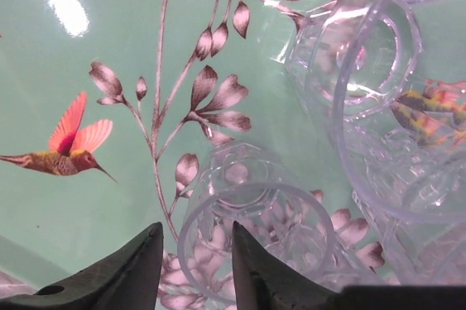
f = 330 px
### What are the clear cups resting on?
A pale green patterned surface

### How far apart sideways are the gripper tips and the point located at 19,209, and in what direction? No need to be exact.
Best guess: 5 inches to the left.

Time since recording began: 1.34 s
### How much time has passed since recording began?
1.34 s

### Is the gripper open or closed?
Open

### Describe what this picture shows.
Several clear cups or glasses sit on a pale green surface printed with birds and leafy branches, with dark gripper fingers at the bottom edge.

